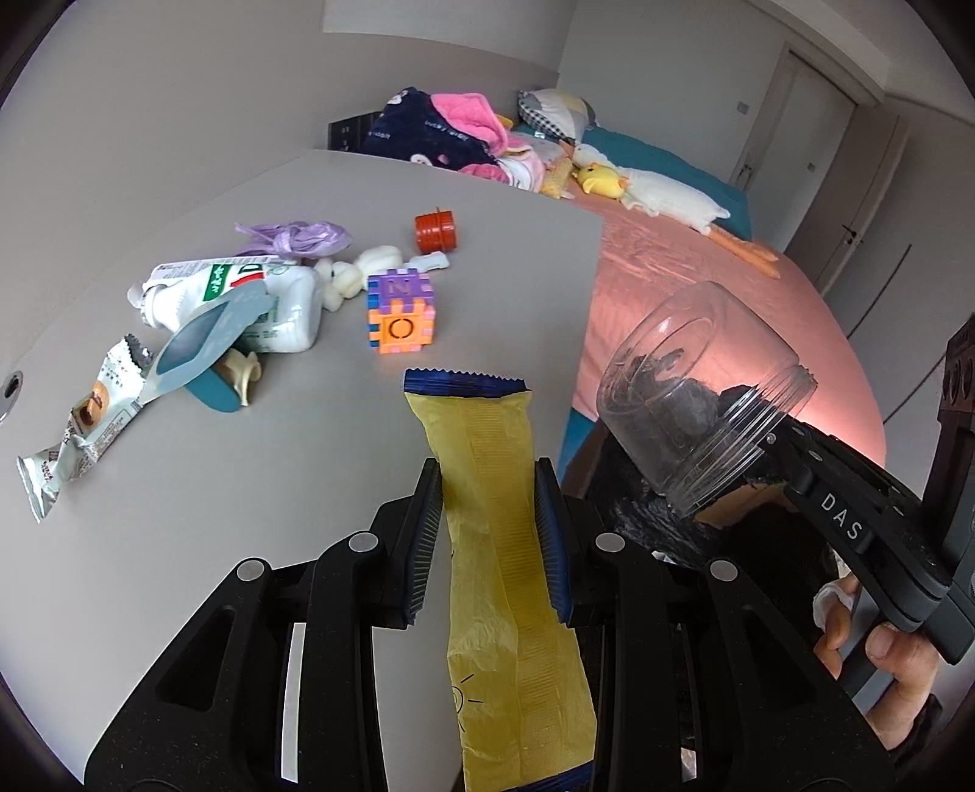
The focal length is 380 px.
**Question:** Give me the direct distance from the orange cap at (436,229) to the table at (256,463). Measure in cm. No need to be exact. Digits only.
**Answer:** 22

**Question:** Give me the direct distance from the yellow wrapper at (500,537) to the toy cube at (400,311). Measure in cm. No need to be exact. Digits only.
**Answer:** 15

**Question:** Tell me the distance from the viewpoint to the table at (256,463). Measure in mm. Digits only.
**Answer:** 168

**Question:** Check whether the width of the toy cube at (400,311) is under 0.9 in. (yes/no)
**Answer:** no

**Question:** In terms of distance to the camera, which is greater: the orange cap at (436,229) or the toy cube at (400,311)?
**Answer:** orange cap

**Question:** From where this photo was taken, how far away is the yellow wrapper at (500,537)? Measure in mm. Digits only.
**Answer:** 100

